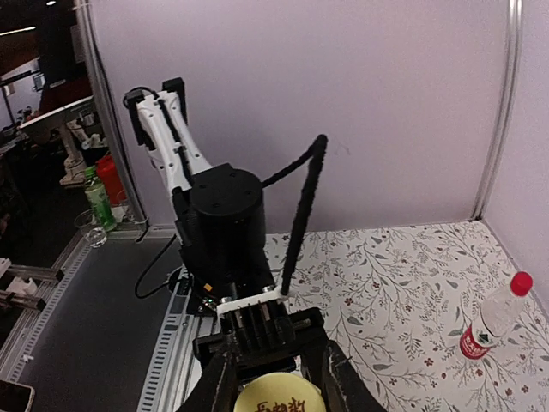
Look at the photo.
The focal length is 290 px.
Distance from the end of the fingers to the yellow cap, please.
0.018m
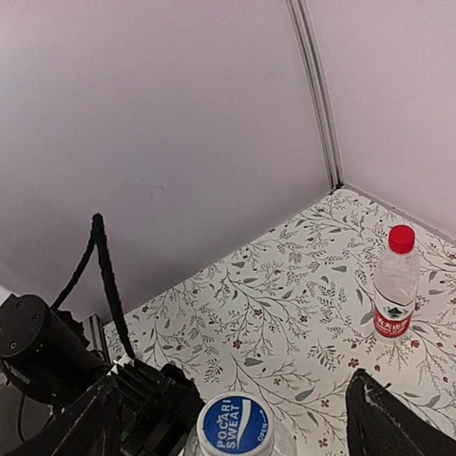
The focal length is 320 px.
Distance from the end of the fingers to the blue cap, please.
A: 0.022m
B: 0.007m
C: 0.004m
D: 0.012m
A
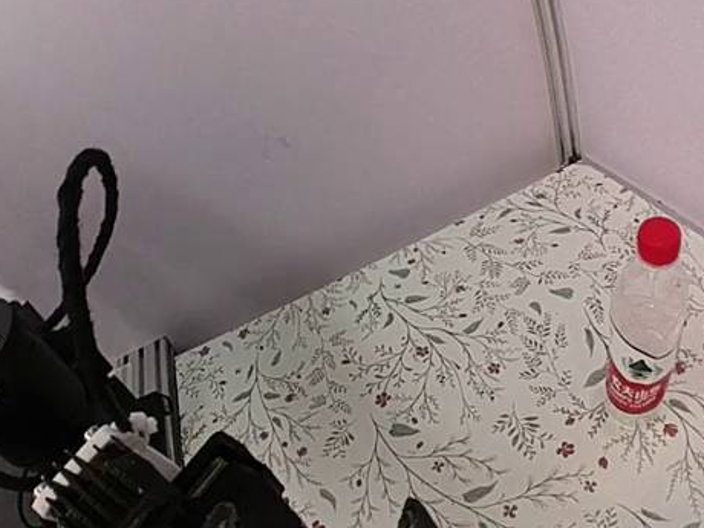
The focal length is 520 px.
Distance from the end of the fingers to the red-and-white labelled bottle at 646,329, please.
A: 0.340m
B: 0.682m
A
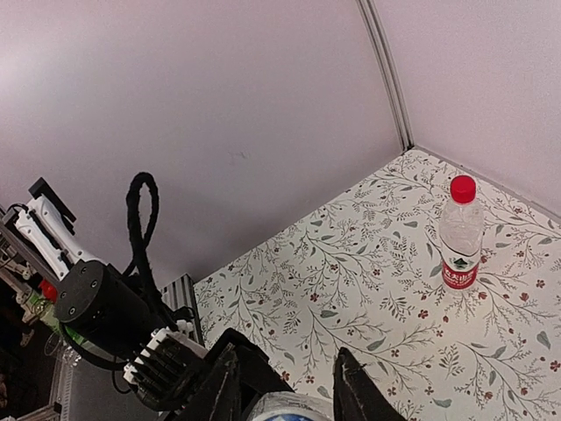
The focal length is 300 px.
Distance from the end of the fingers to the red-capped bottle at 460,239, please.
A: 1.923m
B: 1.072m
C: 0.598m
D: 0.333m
D
